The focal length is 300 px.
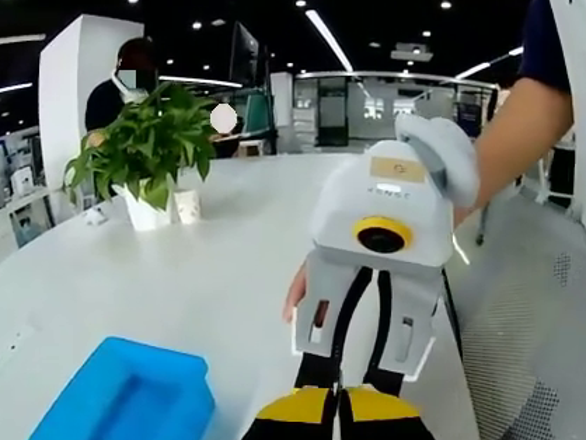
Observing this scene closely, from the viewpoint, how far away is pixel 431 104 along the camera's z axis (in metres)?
4.891

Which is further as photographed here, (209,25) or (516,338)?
(209,25)

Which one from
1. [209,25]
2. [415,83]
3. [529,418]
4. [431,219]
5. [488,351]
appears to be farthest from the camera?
[415,83]

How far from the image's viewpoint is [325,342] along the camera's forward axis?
0.155 m

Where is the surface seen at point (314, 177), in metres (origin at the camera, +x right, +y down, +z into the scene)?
(0.078, -0.160, 1.094)

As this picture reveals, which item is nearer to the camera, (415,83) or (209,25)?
(209,25)

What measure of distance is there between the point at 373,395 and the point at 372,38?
5.551m

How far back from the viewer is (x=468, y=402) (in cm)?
18.4

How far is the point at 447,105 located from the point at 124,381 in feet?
19.771

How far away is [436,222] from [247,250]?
43.0 cm

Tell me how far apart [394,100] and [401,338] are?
566.6cm

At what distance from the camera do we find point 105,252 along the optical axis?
0.562 meters

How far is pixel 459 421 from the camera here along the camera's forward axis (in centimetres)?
17.0

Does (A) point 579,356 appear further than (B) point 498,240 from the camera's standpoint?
No

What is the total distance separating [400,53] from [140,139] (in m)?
5.484

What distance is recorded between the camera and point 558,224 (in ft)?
0.653

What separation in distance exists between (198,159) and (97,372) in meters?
0.519

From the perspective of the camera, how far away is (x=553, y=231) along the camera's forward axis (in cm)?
20.4

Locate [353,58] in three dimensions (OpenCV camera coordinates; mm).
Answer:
(1046, -3148, 5016)

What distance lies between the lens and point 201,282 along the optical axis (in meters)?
0.423

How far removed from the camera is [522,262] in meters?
0.231

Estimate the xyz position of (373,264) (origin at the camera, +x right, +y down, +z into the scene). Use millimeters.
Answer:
(46, 25, 163)

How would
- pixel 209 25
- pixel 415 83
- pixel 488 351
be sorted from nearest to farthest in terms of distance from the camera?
pixel 488 351 < pixel 209 25 < pixel 415 83
